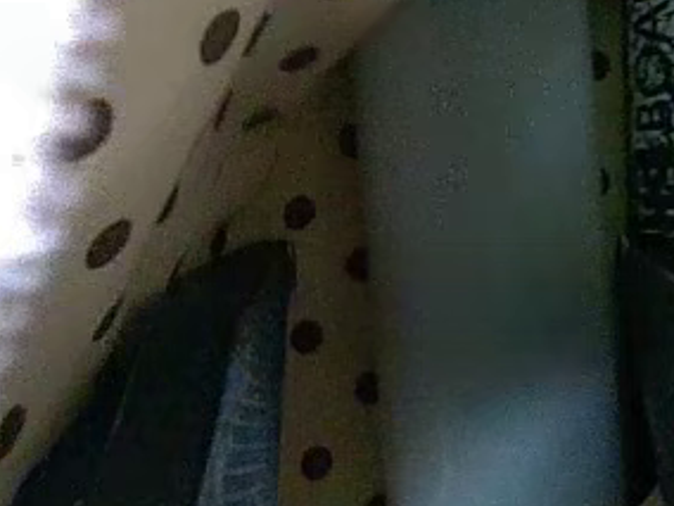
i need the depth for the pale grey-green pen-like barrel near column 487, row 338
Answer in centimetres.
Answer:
9.8 cm
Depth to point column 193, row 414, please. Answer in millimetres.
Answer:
68 mm
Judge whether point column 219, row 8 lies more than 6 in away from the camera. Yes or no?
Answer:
No
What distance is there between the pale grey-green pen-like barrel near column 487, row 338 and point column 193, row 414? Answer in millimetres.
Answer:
39 mm
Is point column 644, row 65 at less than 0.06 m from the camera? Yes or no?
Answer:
No
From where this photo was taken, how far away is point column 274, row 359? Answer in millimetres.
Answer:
91 mm
